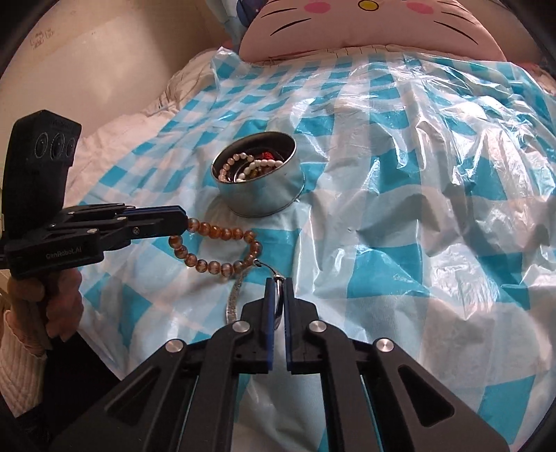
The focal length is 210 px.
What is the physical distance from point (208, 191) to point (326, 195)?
0.500 feet

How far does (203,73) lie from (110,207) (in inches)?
28.77

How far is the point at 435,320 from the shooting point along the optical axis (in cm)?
9.2

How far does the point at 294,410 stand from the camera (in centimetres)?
9.3

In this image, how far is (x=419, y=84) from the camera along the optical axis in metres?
0.247

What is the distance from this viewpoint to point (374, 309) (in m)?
0.114

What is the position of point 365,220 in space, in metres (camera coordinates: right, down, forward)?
(0.075, -0.011, 0.175)

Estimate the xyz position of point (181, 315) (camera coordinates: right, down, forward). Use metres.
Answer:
(-0.082, 0.069, 0.156)

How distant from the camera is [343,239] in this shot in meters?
0.172

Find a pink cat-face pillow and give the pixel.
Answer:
(365,24)

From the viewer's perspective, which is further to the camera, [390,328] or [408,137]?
[408,137]

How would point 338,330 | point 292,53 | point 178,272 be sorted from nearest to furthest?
point 338,330 < point 178,272 < point 292,53

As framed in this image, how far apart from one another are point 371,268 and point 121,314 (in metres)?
0.239

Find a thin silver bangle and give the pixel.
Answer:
(236,292)

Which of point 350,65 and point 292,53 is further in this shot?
point 292,53

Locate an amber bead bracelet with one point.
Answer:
[215, 231]

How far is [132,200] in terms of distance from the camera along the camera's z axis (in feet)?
1.058

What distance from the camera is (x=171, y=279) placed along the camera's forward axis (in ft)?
0.608

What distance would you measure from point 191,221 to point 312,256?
0.318ft

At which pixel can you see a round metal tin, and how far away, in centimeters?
(263, 194), 20.0 centimeters

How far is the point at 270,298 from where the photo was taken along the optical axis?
0.325ft
